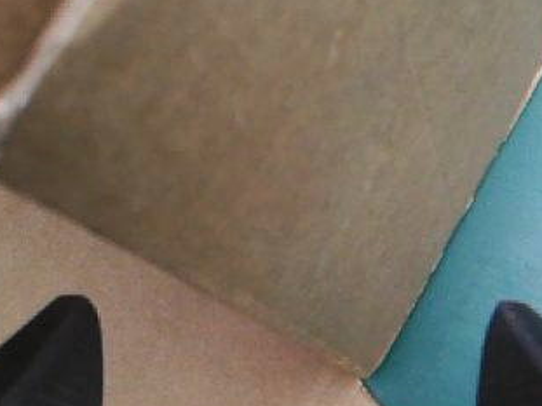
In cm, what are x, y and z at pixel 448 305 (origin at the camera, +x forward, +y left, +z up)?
(23.0, -4.7, -2.7)

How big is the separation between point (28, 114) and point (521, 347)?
0.070 m

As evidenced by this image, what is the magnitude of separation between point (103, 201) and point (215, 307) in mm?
176

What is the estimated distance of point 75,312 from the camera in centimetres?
11.2

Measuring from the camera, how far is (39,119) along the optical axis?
59 mm

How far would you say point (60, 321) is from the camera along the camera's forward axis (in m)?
0.110

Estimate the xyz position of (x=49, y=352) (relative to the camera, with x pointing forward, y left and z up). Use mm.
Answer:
(101, 25, -17)

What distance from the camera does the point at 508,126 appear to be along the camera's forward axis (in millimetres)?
221

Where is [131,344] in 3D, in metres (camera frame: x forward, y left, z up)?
(0.249, 0.040, -0.040)

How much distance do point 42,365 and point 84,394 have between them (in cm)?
1.7

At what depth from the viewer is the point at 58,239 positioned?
0.261m

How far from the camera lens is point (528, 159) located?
23.2cm

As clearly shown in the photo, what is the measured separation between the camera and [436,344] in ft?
0.751

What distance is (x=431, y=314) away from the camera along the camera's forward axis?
0.757 ft

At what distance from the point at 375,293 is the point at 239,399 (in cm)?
7.8

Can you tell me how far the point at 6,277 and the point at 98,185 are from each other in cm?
20.6

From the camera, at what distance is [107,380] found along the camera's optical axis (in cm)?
24.9
